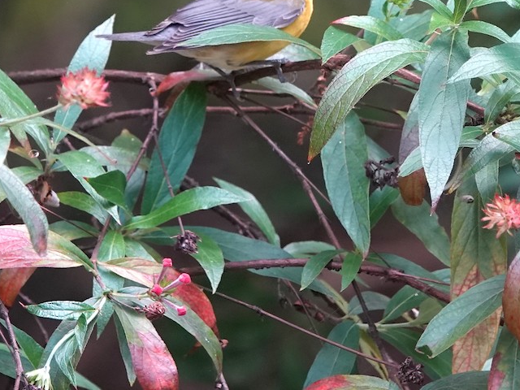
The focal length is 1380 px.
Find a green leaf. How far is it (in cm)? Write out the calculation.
Location: (440, 108)
Edge pixels: (433, 210), (450, 30)
Apparent size = sqrt((450 - 433)^2 + (210 - 30)^2) = 181 px
True size: about 9.7 cm
Depth = focal length * true size / apparent size = 1380 * 9.7 / 181 = 74.0 cm
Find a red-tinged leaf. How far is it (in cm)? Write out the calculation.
Location: (471, 272)
Edge pixels: (471, 176), (474, 367)
Apparent size = sqrt((474 - 471)^2 + (367 - 176)^2) = 191 px
True size: about 11.0 cm
Depth = focal length * true size / apparent size = 1380 * 11.0 / 191 = 79.5 cm
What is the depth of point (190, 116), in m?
0.934
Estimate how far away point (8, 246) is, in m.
0.782
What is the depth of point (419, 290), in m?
0.874
